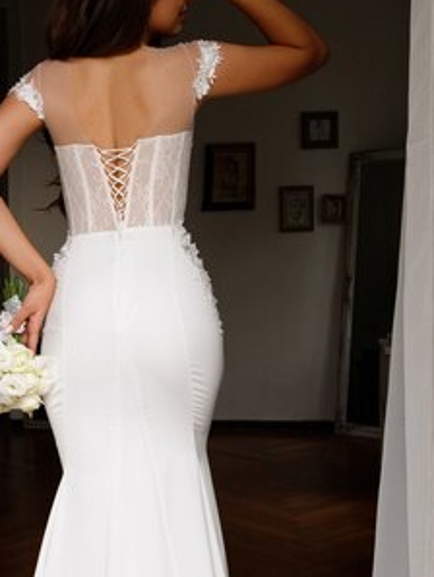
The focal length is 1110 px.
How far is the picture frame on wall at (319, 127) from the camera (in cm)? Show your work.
Opposite edges: (319, 110), (319, 150)
Physical size ≈ 25.9 cm
Size in pixels = 150 - 110 = 40 px
Distance = focal length · physical size / size in pixels = 1110 · 25.9 / 40 = 718.7 cm
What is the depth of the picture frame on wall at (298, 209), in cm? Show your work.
Opposite edges: (296, 184), (296, 233)
Physical size ≈ 32.2 cm
Size in pixels = 233 - 184 = 49 px
Distance = focal length · physical size / size in pixels = 1110 · 32.2 / 49 = 729.4 cm
